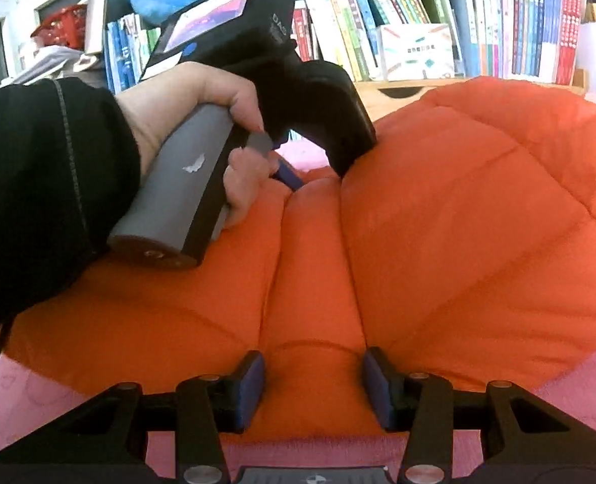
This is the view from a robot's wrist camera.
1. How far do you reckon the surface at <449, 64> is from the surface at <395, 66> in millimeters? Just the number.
91
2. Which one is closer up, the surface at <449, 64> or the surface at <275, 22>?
surface at <275, 22>
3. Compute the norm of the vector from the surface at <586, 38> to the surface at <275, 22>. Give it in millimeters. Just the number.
649
